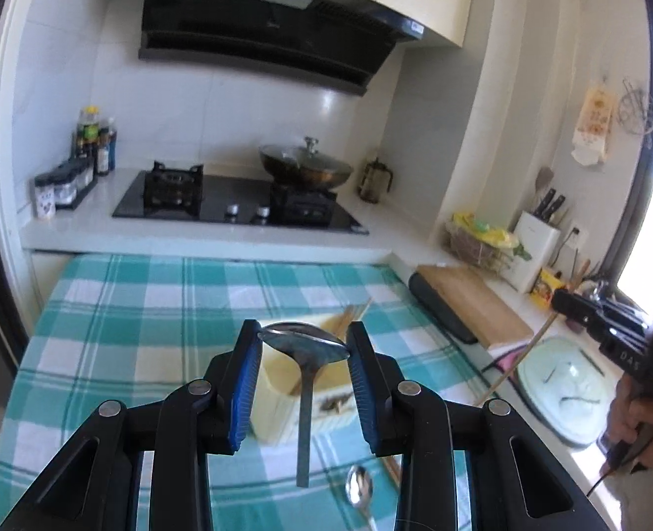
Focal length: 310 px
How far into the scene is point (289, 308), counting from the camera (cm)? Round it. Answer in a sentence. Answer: The estimated depth of point (289, 308) from the camera is 63 cm.
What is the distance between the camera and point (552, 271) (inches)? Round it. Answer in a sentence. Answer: Point (552, 271) appears at a camera distance of 34 in.
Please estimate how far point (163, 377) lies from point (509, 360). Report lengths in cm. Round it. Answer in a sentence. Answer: The real-world distance between point (163, 377) and point (509, 360) is approximately 65 cm.
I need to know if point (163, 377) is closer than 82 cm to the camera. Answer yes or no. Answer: Yes.
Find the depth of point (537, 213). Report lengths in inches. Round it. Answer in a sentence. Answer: Measured from the camera, point (537, 213) is 33 in away.
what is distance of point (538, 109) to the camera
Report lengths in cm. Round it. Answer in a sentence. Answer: In camera coordinates, point (538, 109) has a depth of 76 cm.
